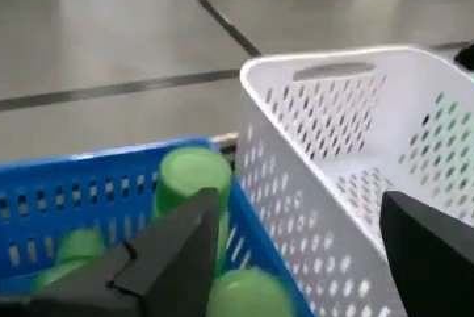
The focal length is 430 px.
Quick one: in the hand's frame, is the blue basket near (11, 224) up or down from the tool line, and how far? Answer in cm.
3.4 centimeters down
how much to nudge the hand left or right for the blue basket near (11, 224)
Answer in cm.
11.2 centimeters to the left
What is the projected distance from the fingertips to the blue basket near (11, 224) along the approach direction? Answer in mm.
52 millimeters
